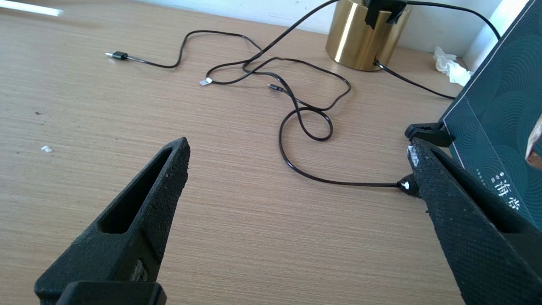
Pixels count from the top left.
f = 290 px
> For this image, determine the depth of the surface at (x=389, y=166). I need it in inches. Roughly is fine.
15 in, roughly.
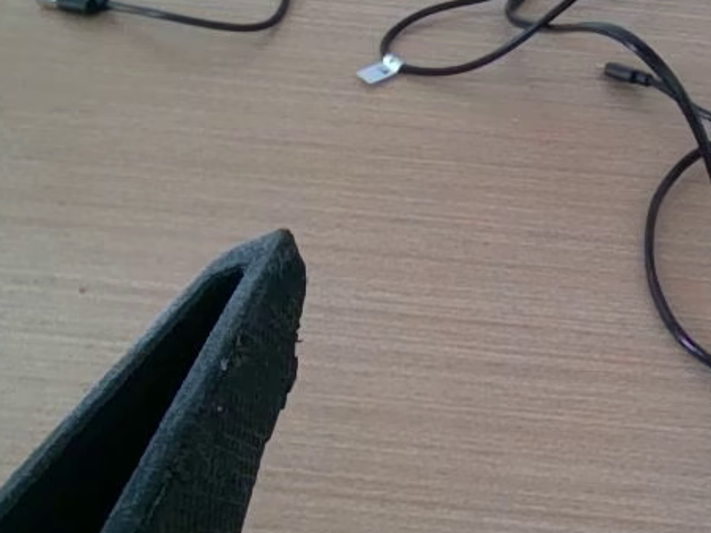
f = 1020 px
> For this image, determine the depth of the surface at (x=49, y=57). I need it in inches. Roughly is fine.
19 in, roughly.
